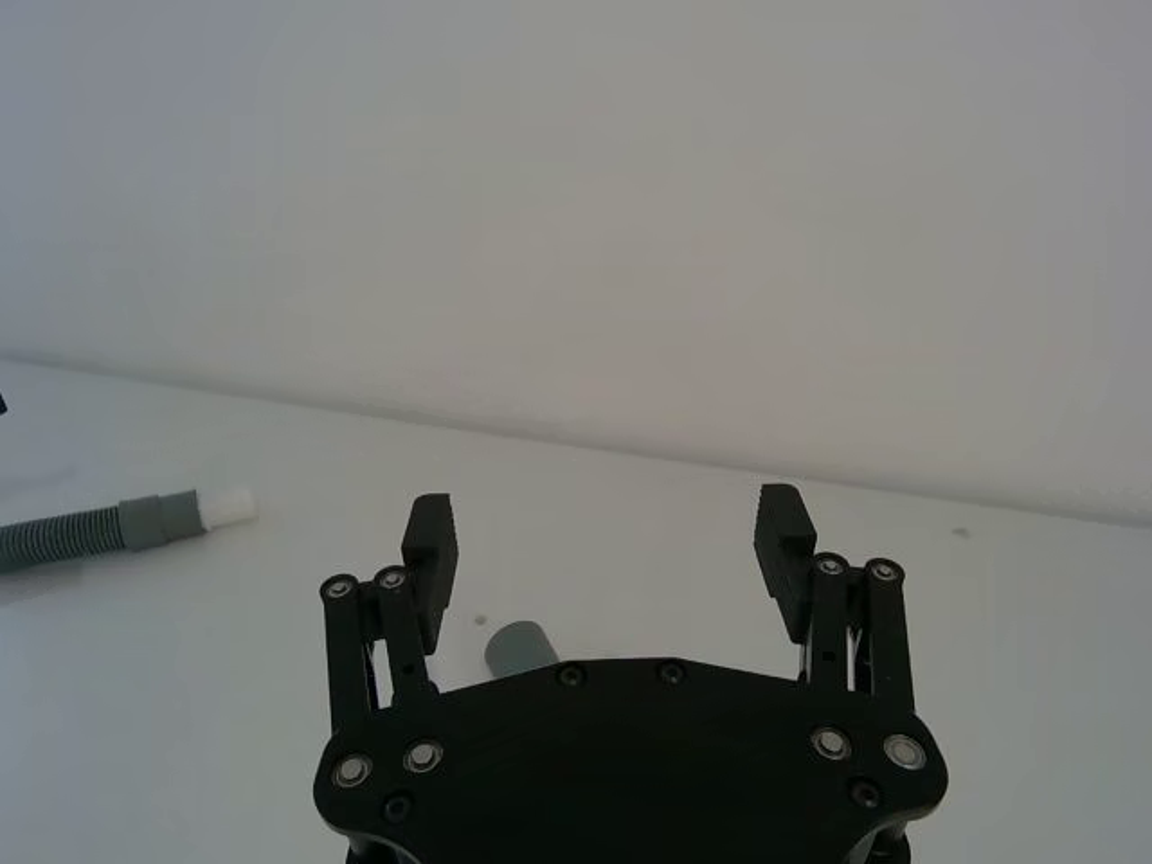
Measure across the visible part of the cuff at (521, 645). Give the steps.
Actual size ~ 3.0 cm
Endpoints: (485, 657), (547, 638)
Apparent size = sqrt((547 - 485)**2 + (657 - 638)**2) = 65 px
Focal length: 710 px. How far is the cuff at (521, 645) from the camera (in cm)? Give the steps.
Depth = focal length * actual size / apparent size = 710 * 3.0 / 65 = 32.8 cm
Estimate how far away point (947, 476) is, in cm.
45.1
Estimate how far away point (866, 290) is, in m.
0.393
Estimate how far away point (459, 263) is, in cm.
44.9
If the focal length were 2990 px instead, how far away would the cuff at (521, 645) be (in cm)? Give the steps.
Depth = focal length * actual size / apparent size = 2990 * 3.0 / 65 = 138.0 cm
